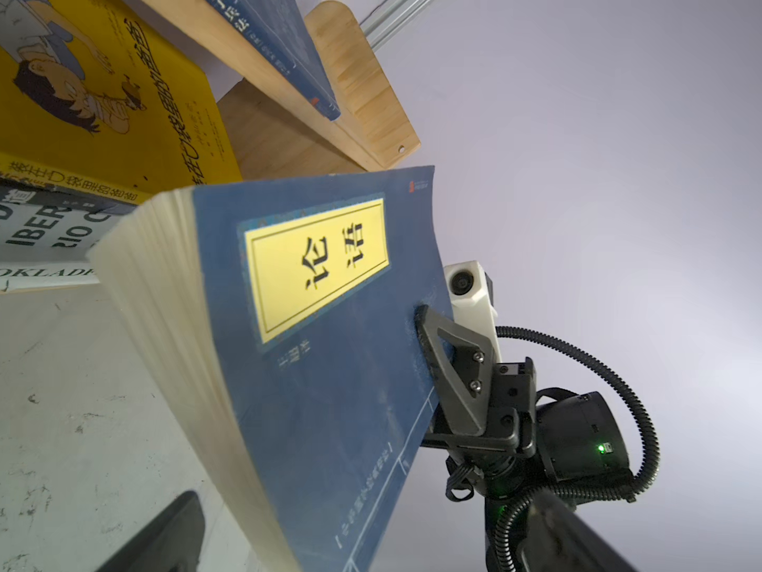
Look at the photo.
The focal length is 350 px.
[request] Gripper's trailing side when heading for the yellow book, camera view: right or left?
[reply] Right
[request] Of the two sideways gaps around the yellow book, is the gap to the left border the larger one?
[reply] No
